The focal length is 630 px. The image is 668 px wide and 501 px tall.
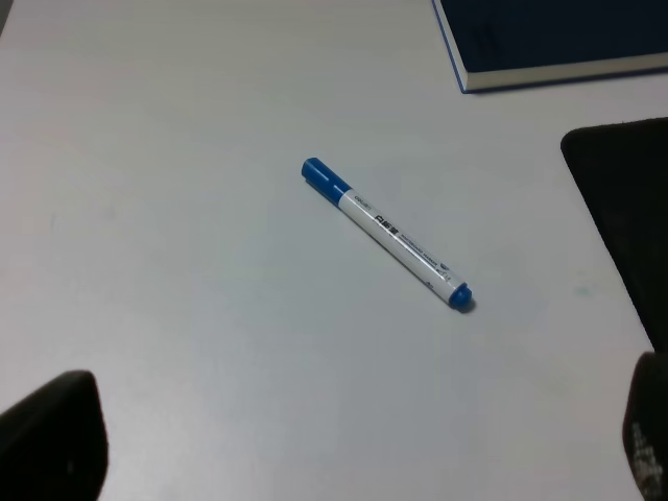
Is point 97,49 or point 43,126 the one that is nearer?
point 43,126

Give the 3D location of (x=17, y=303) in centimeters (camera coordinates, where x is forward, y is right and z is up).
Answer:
(36.8, -18.6, -2.8)

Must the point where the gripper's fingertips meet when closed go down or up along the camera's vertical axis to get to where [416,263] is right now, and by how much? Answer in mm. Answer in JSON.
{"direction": "up", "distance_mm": 25}

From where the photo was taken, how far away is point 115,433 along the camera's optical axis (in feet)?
1.080

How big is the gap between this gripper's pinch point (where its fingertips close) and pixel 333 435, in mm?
218

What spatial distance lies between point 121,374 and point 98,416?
23.5 cm

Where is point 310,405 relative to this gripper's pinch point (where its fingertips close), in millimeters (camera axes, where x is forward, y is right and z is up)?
(217, -19, -51)

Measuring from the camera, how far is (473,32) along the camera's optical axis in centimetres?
48.1

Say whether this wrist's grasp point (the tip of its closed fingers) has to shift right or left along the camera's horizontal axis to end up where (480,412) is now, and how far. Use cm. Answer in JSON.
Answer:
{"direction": "right", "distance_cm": 7.2}

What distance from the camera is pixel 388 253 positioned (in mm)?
393

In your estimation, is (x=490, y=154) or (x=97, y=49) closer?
(x=490, y=154)

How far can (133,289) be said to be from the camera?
0.375 meters

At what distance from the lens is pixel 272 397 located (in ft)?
1.124

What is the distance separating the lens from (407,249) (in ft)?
1.240

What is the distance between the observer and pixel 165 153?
0.430 metres

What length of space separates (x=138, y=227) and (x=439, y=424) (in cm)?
21.8

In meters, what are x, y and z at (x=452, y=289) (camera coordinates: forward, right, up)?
(0.364, 0.065, -0.020)

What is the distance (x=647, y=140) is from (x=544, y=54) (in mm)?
97

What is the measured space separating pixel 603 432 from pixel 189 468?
21.6 centimetres

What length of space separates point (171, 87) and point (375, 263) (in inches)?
8.10

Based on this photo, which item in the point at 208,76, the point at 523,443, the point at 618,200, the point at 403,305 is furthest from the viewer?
the point at 208,76

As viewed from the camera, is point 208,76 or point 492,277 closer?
point 492,277

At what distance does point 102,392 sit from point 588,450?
0.844 feet

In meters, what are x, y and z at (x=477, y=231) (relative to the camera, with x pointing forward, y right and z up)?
(0.403, 0.087, 0.015)

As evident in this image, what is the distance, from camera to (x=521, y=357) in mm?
359

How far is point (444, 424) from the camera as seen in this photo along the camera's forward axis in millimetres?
337

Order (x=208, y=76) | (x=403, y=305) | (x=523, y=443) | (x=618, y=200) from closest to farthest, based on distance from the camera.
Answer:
(x=523, y=443) < (x=403, y=305) < (x=618, y=200) < (x=208, y=76)
